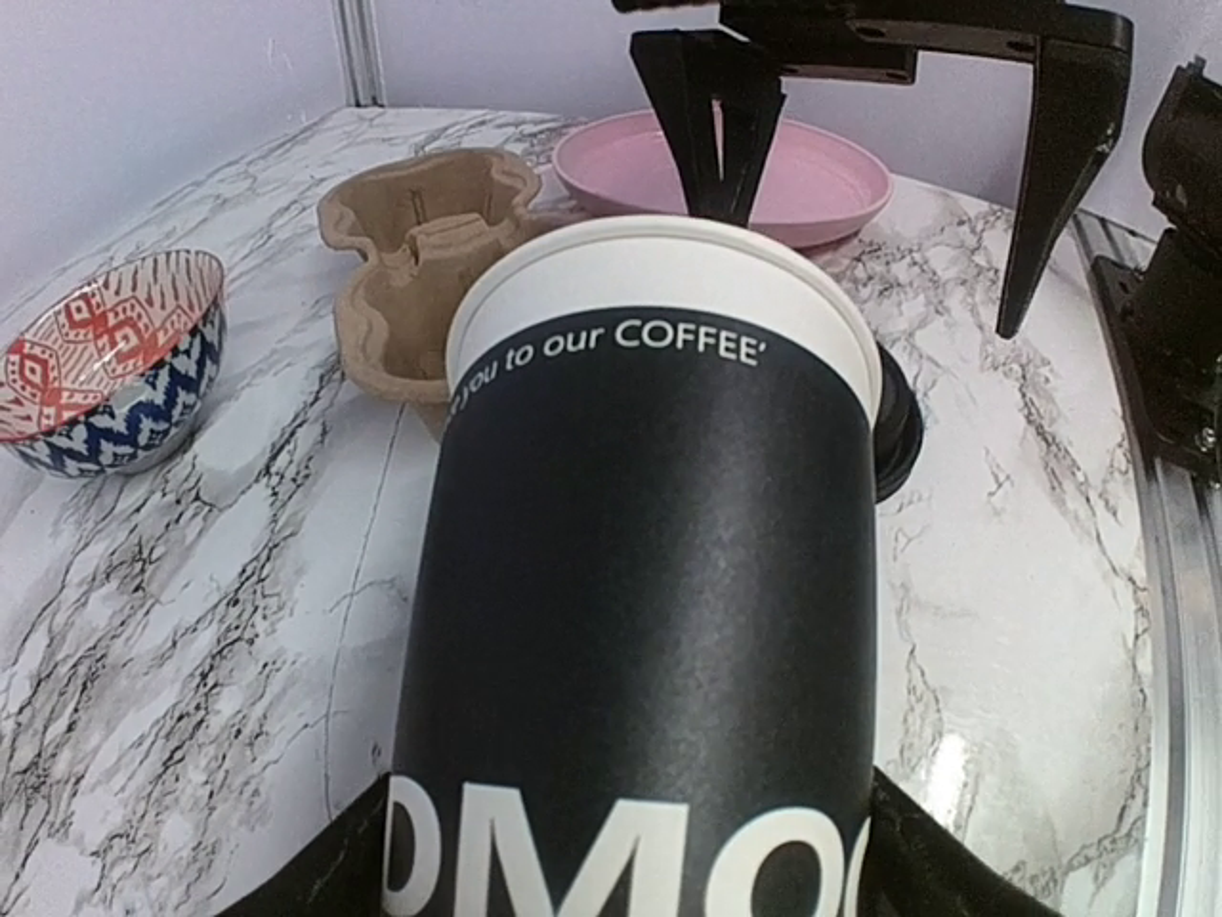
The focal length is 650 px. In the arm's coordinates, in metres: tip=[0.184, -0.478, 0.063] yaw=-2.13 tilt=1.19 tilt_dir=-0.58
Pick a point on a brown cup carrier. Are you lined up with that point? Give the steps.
Brown cup carrier: at (417, 234)
Where the gripper would land if lowered straight down: (629, 807)
Error right in the image ~ -0.083 m
Error up in the image ~ 0.211 m
Image right, in the arm's axes = (cos(yaw), sin(yaw)) = (cos(-2.13), sin(-2.13)) = (-0.531, -0.848)
Image up, in the arm's axes = (-sin(yaw), cos(yaw)) = (0.848, -0.531)
Move = error right * image right + error up * image up = -0.083 * (-0.531, -0.848) + 0.211 * (0.848, -0.531) = (0.223, -0.042) m
Goal = tip + move = (0.184, -0.478) + (0.223, -0.042) = (0.407, -0.520) m
Length of the move = sqrt(0.223**2 + (-0.042)**2) = 0.227 m
Lined up (within 0.02 m)? 0.227 >= 0.02, so no
